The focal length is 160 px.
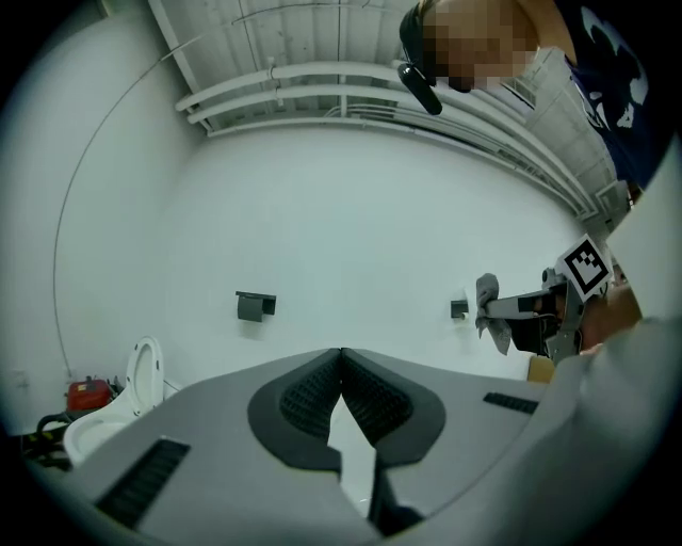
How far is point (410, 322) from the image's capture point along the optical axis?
0.844m

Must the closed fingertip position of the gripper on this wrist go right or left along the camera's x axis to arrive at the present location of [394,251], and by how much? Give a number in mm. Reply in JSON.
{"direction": "right", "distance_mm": 324}

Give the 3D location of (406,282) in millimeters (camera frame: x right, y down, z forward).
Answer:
(389, 65, 898)

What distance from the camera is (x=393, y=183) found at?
1.069 m

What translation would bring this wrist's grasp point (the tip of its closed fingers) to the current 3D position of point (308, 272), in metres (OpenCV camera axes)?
(-0.186, -0.045, 0.785)

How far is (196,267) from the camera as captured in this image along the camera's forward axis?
0.882m

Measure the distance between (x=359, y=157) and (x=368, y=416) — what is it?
1.467m

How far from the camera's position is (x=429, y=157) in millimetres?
1169

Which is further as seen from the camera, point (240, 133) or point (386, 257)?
point (240, 133)

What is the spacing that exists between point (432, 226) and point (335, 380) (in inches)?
45.74

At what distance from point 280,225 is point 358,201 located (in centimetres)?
53.4

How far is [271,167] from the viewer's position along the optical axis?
3.594ft

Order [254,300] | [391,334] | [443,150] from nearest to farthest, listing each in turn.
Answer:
[254,300]
[391,334]
[443,150]

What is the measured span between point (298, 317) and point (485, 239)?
145.8cm

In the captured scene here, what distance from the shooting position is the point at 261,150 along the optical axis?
115.8 centimetres

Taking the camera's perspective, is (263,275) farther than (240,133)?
No

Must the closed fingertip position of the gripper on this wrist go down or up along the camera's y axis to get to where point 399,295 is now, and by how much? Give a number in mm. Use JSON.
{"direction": "down", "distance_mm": 89}

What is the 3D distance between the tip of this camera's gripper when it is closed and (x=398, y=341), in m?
0.844

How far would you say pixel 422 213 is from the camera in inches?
39.89

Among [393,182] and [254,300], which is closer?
[254,300]

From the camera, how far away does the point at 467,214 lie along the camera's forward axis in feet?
3.395

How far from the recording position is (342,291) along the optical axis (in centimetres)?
87.5

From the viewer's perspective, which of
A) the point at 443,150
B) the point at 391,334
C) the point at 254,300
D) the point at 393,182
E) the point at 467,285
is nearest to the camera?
the point at 254,300

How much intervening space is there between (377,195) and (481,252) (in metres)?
0.879

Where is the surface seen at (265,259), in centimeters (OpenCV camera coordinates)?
(-44.2, -6.8, 90.6)

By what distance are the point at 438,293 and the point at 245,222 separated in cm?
132.3

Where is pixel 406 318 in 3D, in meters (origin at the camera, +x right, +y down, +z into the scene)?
(0.375, 0.267, 0.849)
